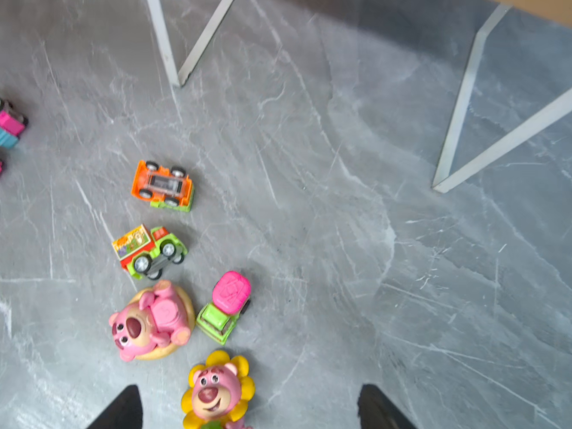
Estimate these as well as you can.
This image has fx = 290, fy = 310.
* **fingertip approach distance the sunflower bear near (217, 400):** 7.0 centimetres
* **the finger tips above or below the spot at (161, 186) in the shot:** below
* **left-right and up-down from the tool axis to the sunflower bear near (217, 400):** 2.1 centimetres to the left / 10.1 centimetres down
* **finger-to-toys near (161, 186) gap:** 19.1 centimetres
